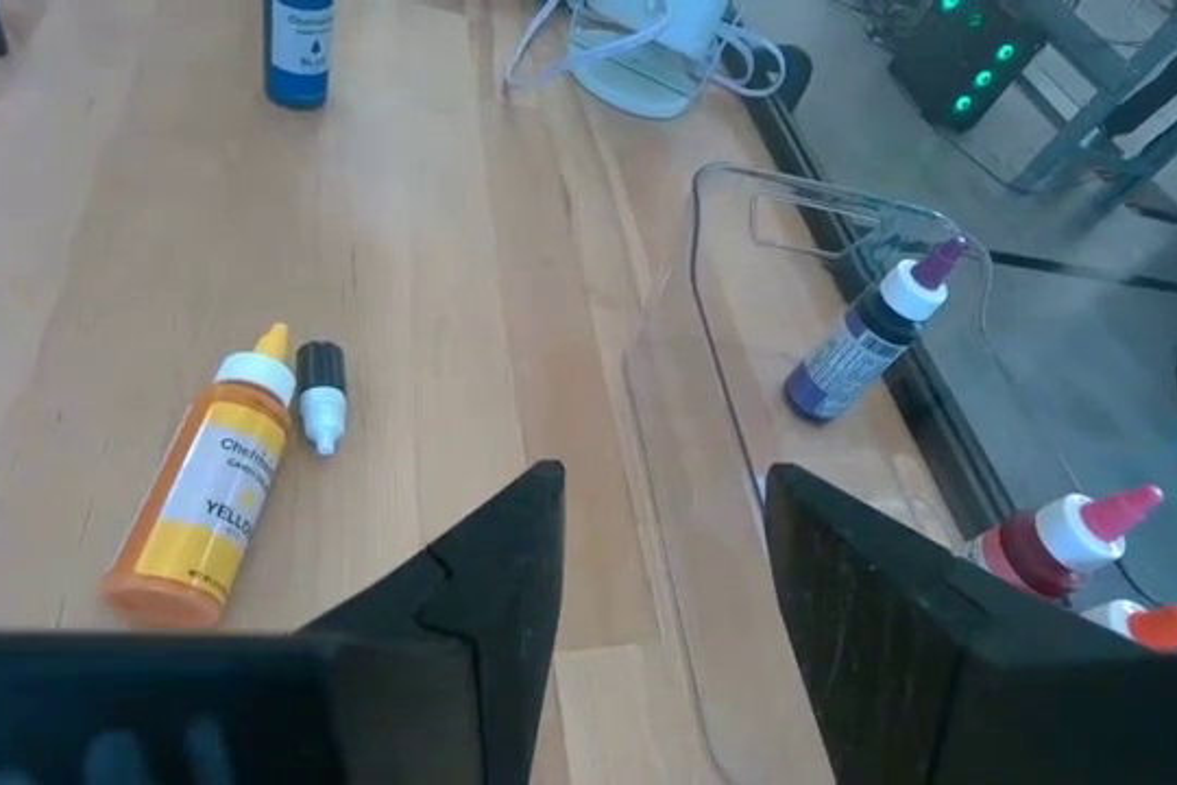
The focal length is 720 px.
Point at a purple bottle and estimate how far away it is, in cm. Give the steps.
Position in the image: (890, 312)
Endpoints: (797, 413), (963, 238)
Span in pixels = √((963 − 797)² + (413 − 238)²) = 241 px
Actual span ≈ 12.2 cm
Depth = focal length × actual span / span in pixels = 720 × 12.2 / 241 = 36.4 cm
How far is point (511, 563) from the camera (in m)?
0.07
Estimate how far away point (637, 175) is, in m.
0.49
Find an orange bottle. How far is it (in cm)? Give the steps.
Position in the image: (168, 581)
Endpoints: (168, 454), (261, 501)
Span in pixels = √((261 − 168)² + (501 − 454)²) = 104 px
Actual span ≈ 3.3 cm
Depth = focal length × actual span / span in pixels = 720 × 3.3 / 104 = 22.8 cm
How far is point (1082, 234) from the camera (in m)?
3.08
